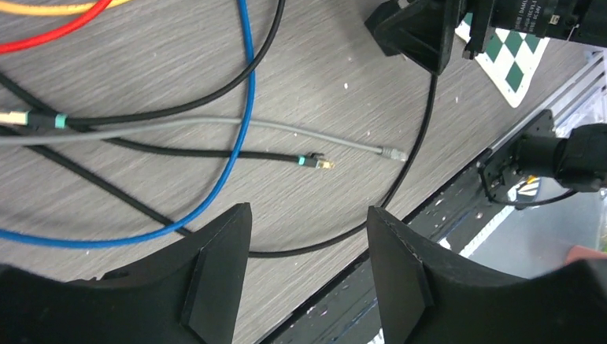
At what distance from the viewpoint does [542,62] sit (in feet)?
1.797

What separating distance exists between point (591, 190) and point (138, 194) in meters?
0.547

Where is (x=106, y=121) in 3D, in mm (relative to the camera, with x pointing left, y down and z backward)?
(148, -38, -259)

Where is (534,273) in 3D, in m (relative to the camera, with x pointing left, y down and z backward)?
(-0.437, 0.192, -0.624)

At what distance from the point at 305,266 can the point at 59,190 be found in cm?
24.0

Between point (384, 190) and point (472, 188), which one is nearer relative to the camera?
point (384, 190)

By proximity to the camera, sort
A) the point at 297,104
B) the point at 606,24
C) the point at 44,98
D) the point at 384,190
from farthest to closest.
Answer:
the point at 384,190 → the point at 297,104 → the point at 44,98 → the point at 606,24

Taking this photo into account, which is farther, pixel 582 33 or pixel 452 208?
pixel 452 208

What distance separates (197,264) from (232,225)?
1.30 inches

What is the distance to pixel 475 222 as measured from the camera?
20.28 inches

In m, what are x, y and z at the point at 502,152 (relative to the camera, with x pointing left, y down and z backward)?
(-0.306, -0.030, -0.510)

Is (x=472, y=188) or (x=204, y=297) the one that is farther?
(x=472, y=188)

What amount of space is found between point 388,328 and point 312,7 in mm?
319

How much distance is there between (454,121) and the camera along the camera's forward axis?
1.523ft

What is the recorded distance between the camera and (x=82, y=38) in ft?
0.846

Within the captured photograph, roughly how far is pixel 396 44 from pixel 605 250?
817 mm

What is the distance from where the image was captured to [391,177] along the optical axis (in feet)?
1.389

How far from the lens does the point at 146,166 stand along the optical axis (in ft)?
0.956

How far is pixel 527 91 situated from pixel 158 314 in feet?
2.078

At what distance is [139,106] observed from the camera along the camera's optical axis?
0.926 ft

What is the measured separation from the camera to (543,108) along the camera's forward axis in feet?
1.853

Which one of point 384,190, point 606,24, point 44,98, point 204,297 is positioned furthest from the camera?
point 384,190

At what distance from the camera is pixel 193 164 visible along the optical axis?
309 millimetres
